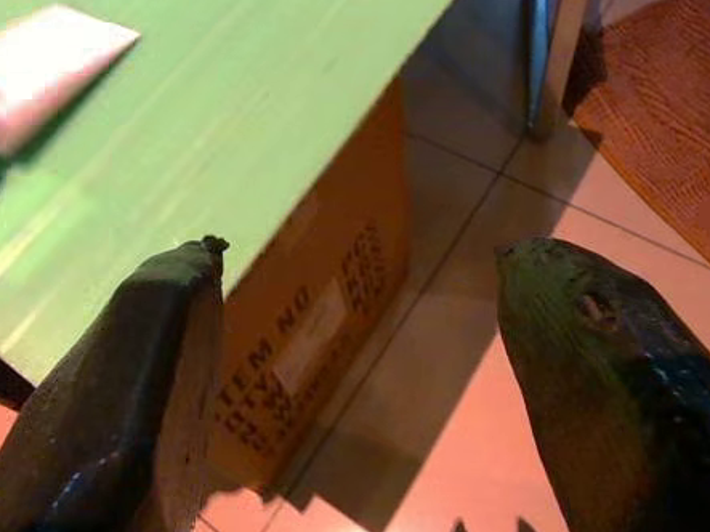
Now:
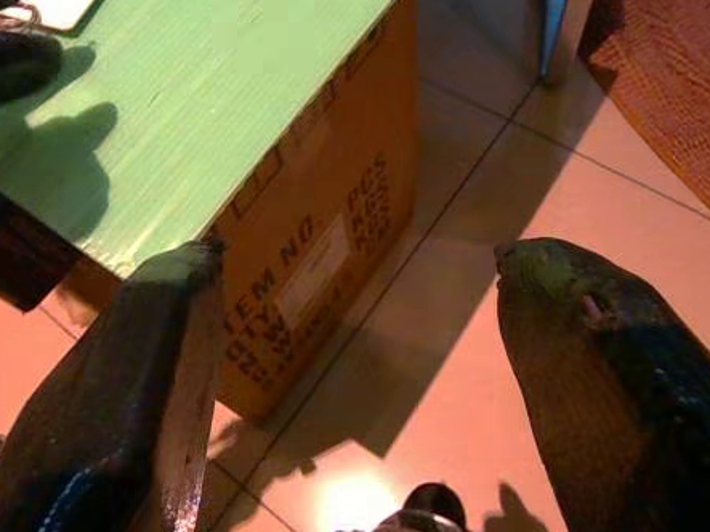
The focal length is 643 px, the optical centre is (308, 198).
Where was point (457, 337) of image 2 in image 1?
[458, 394]
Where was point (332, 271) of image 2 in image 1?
[329, 334]
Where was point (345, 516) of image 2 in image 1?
out of view
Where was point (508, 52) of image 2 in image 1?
[495, 106]
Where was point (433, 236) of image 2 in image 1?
[430, 292]
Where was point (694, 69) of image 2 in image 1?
[677, 118]
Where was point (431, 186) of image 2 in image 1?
[426, 242]
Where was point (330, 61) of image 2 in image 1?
[310, 166]
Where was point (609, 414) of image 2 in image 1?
on the gripper
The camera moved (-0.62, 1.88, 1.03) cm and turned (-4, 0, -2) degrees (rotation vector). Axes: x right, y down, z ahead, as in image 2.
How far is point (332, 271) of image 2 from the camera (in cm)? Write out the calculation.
Match in image 1: (329, 334)
Lens distortion: small
With the camera's turn undone = (329, 334) rotated by (4, 0, 2) degrees = (325, 288)
Shift in y = 288 - 271 = 17 px
Pixels from centre = 288 - 198 = 90 px
Depth = (focal length * move down - pixels from centre * move ahead) / shift = (643 * 1.88 - 90 * 1.03) / 17 = (1208.84 - 92.7) / 17 = 1116.14 / 17 = 65.7 cm
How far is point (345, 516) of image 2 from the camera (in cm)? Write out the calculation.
Match in image 1: out of view, so can't triangulate
Depth by eye ≈ 67.6 cm
